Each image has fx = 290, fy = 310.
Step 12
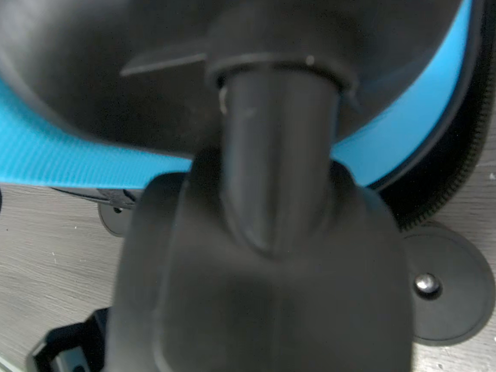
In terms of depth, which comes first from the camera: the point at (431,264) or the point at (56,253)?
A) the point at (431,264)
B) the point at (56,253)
A
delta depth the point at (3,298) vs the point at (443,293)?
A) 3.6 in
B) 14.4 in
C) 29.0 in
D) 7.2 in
B
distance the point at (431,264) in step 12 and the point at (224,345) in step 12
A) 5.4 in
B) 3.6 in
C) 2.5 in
A
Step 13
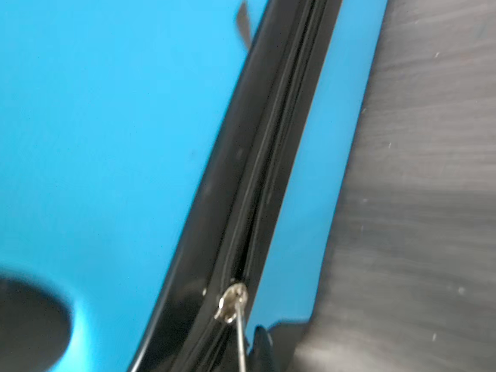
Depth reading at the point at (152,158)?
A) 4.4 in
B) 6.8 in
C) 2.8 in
C
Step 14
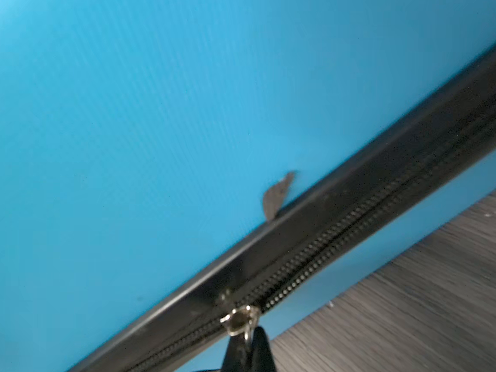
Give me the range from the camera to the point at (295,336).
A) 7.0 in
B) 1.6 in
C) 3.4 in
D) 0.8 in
A
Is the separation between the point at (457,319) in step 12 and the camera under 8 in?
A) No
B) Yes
B
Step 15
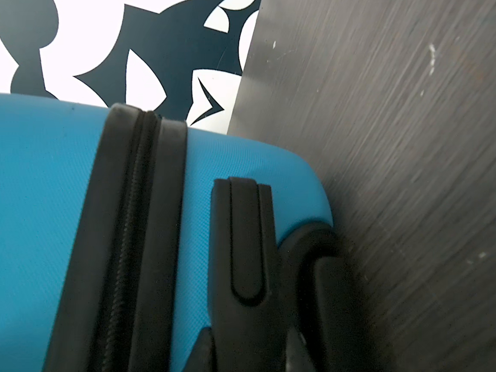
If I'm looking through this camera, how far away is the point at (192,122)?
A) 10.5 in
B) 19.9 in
B
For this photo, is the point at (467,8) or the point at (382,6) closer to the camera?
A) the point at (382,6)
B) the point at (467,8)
B
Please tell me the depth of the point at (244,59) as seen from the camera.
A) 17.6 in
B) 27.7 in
A
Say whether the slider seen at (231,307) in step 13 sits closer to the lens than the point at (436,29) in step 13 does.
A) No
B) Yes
B
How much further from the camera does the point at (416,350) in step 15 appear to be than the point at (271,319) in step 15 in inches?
1.0 in
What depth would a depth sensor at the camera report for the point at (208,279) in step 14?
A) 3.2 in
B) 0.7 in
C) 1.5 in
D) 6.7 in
A
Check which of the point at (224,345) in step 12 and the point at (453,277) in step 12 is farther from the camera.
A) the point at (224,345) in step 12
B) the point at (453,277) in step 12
B
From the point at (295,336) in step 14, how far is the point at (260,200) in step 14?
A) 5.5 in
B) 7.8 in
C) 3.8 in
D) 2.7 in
A
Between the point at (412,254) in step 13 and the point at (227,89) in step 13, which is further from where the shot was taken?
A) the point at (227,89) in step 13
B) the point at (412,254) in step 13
B
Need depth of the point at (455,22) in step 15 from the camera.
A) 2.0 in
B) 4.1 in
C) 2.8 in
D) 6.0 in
B
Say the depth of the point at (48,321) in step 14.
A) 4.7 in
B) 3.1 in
B
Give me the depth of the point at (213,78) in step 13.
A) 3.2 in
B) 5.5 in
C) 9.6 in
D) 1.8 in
A
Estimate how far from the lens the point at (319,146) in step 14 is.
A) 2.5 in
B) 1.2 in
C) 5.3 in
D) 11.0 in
A
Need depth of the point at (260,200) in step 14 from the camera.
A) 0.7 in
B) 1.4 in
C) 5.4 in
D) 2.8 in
D
